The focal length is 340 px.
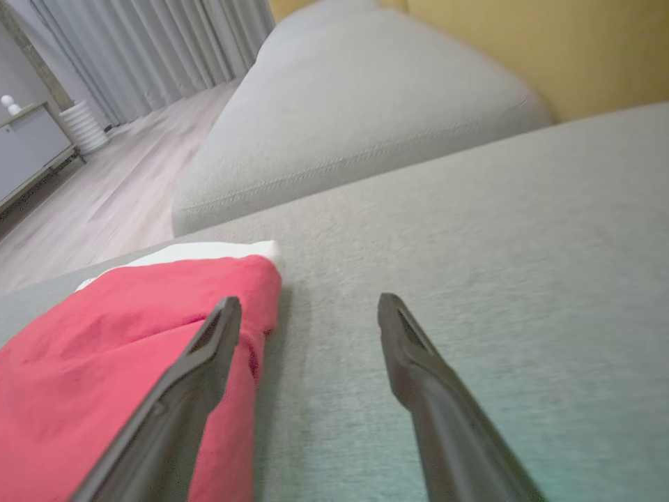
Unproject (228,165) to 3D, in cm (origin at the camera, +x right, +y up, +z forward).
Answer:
(-15.8, 12.7, 51.0)

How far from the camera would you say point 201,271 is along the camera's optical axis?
0.180m

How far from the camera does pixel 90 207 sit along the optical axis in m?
1.717

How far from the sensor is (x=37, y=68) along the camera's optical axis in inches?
96.41

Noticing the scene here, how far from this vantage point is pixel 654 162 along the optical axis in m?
0.229

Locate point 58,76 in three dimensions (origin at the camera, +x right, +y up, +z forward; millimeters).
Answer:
(-2406, 1534, 2841)

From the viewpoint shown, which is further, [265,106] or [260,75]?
[260,75]

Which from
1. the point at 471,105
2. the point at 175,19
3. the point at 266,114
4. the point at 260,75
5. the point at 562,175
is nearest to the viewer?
the point at 562,175

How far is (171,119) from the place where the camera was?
8.928 ft

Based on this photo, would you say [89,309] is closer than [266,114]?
Yes

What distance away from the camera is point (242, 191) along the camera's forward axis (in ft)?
1.571

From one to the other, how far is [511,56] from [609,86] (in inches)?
7.73

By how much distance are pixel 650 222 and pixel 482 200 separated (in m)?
0.086

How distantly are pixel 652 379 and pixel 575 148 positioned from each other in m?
0.193

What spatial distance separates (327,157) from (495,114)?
210 millimetres

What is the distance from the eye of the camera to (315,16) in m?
1.612

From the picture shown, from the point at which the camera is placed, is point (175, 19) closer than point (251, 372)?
No

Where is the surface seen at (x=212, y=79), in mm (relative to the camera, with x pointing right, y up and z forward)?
(-1150, 1602, 3239)

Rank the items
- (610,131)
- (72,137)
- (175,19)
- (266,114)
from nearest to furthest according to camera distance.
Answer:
(610,131), (266,114), (72,137), (175,19)

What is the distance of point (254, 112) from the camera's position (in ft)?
2.082

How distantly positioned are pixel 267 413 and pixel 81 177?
2811 mm

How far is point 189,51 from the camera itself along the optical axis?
3.100 metres

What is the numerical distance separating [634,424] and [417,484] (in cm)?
7.7
